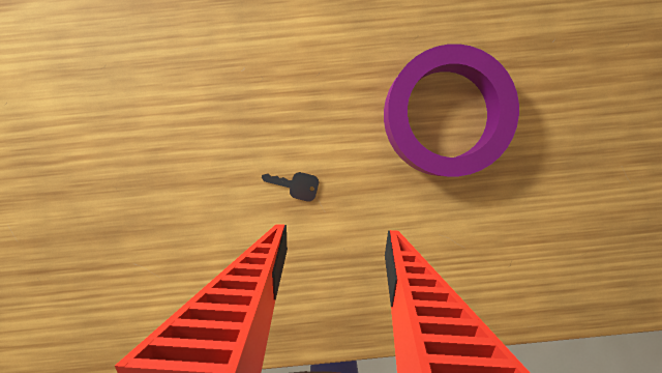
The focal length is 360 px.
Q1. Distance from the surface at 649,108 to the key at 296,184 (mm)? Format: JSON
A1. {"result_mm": 320}

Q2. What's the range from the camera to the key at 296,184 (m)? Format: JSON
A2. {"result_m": 0.317}

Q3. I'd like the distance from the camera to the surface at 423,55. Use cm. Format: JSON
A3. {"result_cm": 29.3}

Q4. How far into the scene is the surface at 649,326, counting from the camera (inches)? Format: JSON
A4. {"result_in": 12.9}

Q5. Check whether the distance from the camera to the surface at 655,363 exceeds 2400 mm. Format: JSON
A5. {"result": false}

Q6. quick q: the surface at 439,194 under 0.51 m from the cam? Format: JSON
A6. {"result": true}

